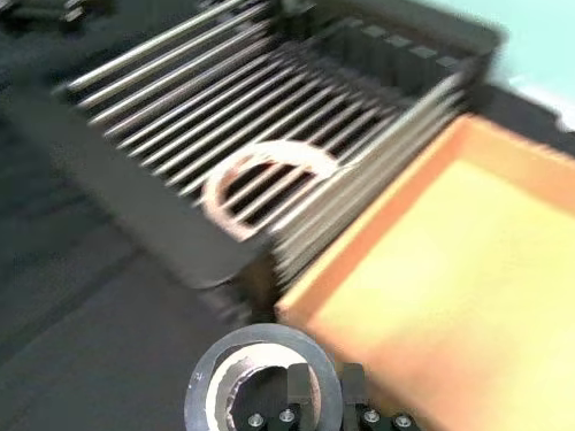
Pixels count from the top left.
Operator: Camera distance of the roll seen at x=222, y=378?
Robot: 0.179 metres.
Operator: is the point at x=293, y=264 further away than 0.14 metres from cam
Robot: Yes.
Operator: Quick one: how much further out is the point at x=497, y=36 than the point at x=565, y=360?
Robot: 0.056 metres.
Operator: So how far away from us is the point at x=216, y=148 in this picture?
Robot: 0.356 metres.
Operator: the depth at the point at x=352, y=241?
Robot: 0.261 metres.
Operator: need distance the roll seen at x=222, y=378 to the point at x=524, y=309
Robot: 0.187 metres.
